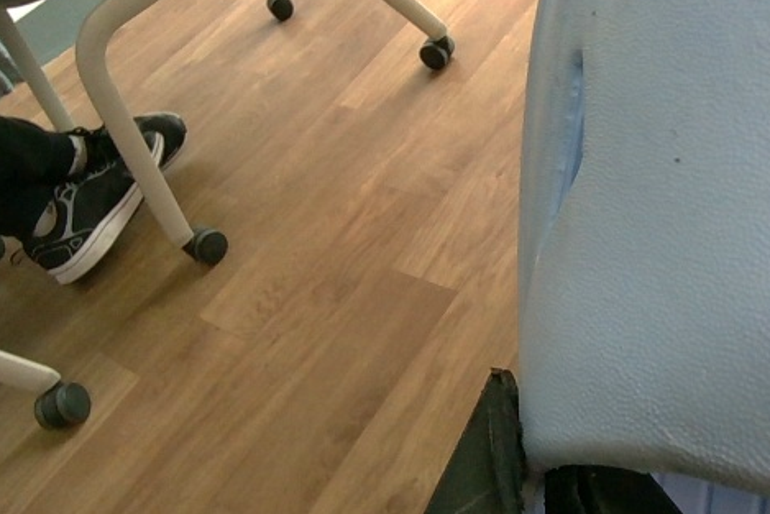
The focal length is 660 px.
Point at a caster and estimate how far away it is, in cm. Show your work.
Location: (63, 406)
Endpoints: (62, 383), (62, 427)
Apparent size = 427 - 383 = 44 px
Real size ≈ 5.6 cm
Depth = focal length · real size / apparent size = 660 · 5.6 / 44 = 84.0 cm
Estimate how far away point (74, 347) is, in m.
0.95
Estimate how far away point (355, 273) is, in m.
0.87
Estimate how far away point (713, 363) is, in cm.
6.3
